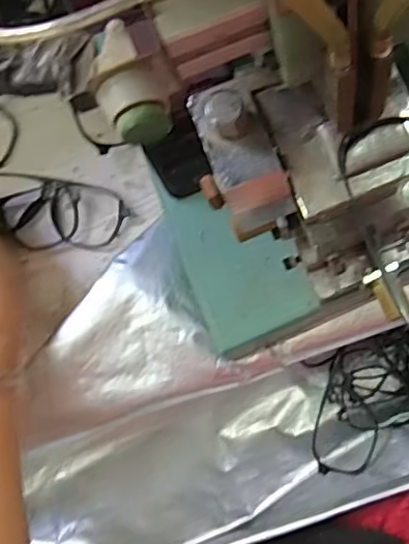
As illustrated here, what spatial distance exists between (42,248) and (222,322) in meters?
0.166

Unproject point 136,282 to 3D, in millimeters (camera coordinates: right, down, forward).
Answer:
(-46, 5, 453)

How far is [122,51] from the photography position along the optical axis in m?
0.213

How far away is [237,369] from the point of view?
1.490 ft

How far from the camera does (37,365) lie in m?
0.473

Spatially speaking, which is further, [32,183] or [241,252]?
[32,183]

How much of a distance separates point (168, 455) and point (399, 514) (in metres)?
0.201

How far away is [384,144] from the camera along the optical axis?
0.273 m

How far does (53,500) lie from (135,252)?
0.750 ft

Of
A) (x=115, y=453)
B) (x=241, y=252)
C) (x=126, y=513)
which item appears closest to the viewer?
(x=241, y=252)

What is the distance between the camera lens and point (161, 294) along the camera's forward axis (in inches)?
17.86

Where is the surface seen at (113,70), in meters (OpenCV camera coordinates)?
(-0.031, -0.071, 0.210)

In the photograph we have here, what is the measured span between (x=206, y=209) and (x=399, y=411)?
235 millimetres

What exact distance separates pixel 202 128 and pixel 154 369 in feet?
0.718

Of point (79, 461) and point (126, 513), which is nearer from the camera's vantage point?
point (126, 513)

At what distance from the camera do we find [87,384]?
1.492ft

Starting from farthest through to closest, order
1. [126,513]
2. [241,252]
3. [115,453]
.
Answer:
[115,453]
[126,513]
[241,252]

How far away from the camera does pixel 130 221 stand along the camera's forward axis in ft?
1.605

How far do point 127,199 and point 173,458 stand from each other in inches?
8.75

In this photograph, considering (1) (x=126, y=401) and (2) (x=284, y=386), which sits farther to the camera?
(2) (x=284, y=386)

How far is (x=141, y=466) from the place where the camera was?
0.536 m

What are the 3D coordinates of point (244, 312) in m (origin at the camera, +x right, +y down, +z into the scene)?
(0.030, 0.026, 0.421)

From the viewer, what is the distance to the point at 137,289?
453 mm
